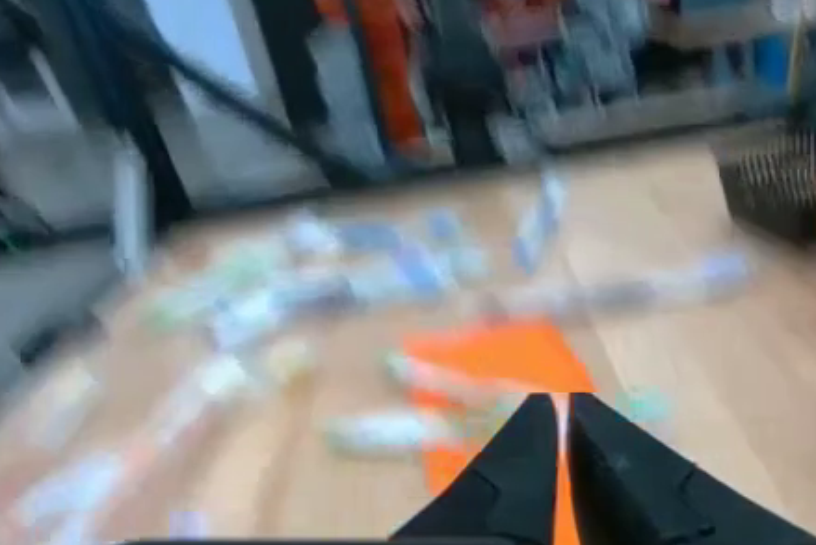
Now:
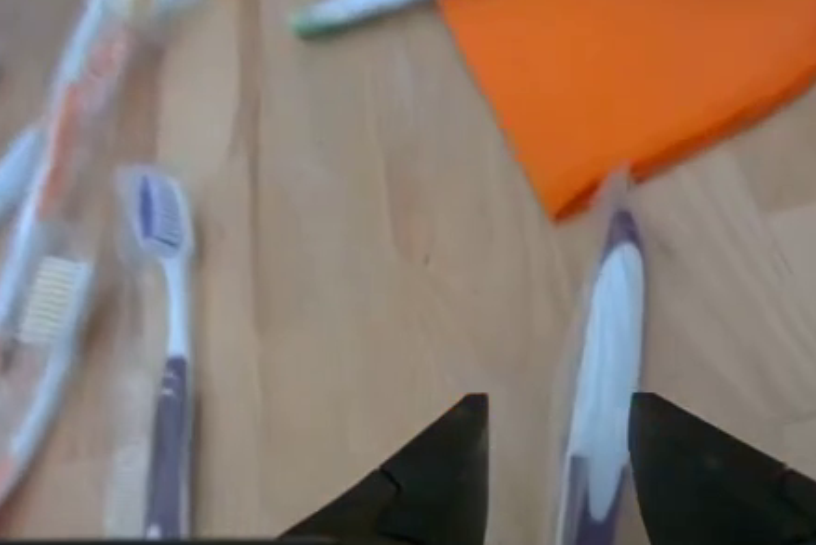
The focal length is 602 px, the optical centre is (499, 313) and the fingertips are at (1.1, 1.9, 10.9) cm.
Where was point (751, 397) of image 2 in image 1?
out of view
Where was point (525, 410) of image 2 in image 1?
out of view
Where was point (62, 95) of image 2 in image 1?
[143, 439]
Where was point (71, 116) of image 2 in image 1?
[146, 456]
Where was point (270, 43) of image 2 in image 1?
[307, 448]
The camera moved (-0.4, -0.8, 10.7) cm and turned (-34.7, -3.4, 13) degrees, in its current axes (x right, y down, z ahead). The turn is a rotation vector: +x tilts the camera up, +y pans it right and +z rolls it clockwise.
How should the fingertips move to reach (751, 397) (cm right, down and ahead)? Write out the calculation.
Same point in image 1: out of view, so can't triangulate
Depth by eye ≈ 12.4 cm
Right of the camera = (x − centre x) × depth ÷ focal length = (751 − 499) × 12.4 ÷ 602 = 5.2 cm
Down from the camera = (y − centre y) × depth ÷ focal length = (397 − 313) × 12.4 ÷ 602 = 1.7 cm
Offset = (right, down, depth) − fingertips = (5.2, 1.7, 12.4) − (1.1, 1.9, 10.9) = (4.1, -0.2, 1.5) cm
Would the fingertips close on that exact spot? maybe
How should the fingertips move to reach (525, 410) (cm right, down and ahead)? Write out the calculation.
Same point in image 1: out of view, so can't triangulate
Depth by eye ≈ 14.0 cm
Right of the camera = (x − centre x) × depth ÷ focal length = (525 − 499) × 14.0 ÷ 602 = 0.6 cm
Down from the camera = (y − centre y) × depth ÷ focal length = (410 − 313) × 14.0 ÷ 602 = 2.3 cm
Offset = (right, down, depth) − fingertips = (0.6, 2.3, 14.0) − (1.1, 1.9, 10.9) = (-0.5, 0.4, 3.1) cm
Would the fingertips close on that exact spot? no
